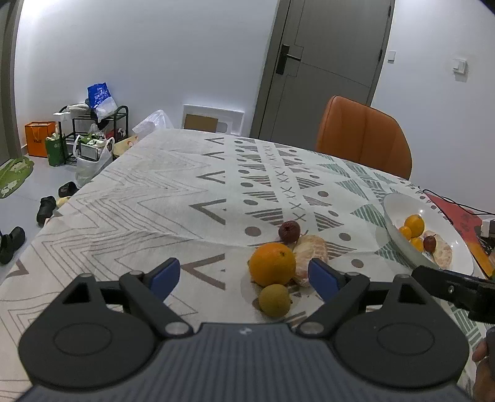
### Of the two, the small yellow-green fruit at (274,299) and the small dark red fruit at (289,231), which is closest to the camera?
The small yellow-green fruit is closer.

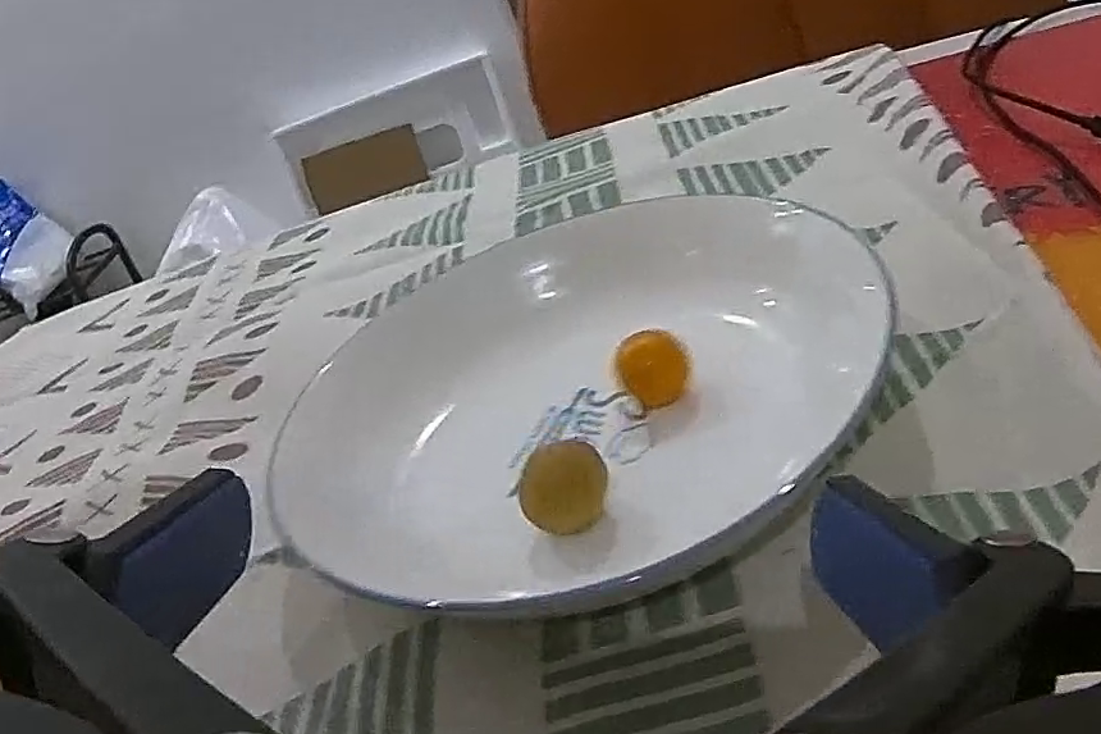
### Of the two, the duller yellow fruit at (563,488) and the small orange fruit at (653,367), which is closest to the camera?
The duller yellow fruit is closer.

